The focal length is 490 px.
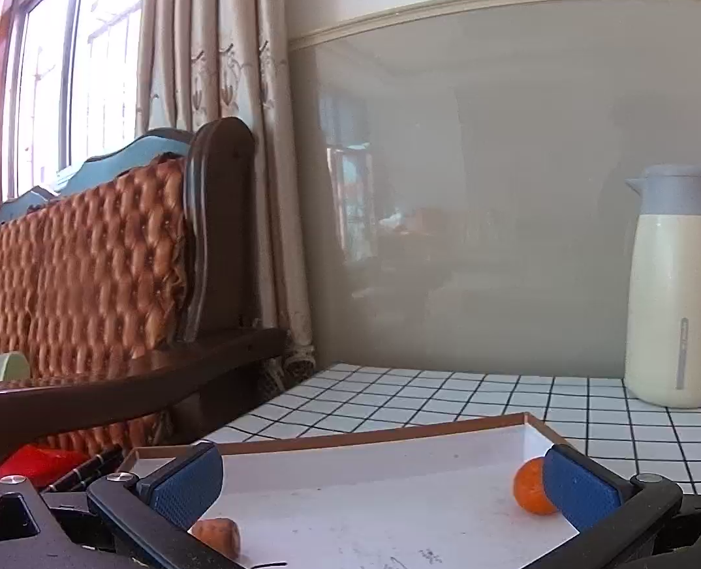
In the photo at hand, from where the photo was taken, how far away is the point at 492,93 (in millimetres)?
637

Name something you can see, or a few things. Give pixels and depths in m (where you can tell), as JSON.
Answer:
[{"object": "cream thermos jug", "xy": [678, 291], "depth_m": 0.431}, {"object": "small orange fruit", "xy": [531, 485]}, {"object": "brownish-orange fruit", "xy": [218, 533], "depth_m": 0.265}]

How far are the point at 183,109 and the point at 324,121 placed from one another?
25.9 centimetres

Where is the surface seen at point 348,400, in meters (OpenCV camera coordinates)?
(-0.004, 0.142, 0.585)

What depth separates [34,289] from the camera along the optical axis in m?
0.882

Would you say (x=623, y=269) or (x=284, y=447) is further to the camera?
(x=623, y=269)

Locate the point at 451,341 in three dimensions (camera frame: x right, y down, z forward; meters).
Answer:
(0.148, 0.082, 0.700)

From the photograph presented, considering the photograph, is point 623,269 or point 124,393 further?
point 623,269

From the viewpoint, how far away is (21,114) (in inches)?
61.63

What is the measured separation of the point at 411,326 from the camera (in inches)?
28.60

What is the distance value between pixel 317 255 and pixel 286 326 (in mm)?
125

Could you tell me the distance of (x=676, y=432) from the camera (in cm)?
38.4

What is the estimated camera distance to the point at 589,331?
605mm

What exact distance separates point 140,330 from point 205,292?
11.8 cm

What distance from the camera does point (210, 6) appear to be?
757 millimetres

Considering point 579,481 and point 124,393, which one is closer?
point 579,481

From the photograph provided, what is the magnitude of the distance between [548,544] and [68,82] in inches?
65.79

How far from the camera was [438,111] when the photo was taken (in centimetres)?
67.6
